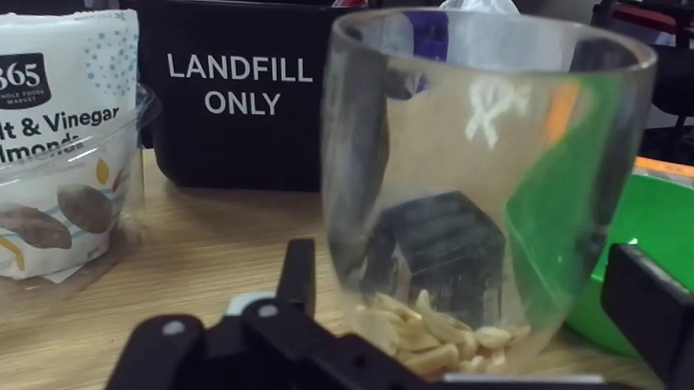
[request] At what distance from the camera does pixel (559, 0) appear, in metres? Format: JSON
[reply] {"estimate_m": 3.268}
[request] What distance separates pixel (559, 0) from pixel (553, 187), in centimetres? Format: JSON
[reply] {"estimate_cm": 361.1}
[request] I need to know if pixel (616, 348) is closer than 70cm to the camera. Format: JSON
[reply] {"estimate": true}
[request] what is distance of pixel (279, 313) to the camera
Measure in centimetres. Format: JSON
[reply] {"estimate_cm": 11.3}
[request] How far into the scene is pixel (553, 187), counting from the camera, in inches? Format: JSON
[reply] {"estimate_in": 4.5}
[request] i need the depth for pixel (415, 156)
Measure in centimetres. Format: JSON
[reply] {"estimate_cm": 11.1}
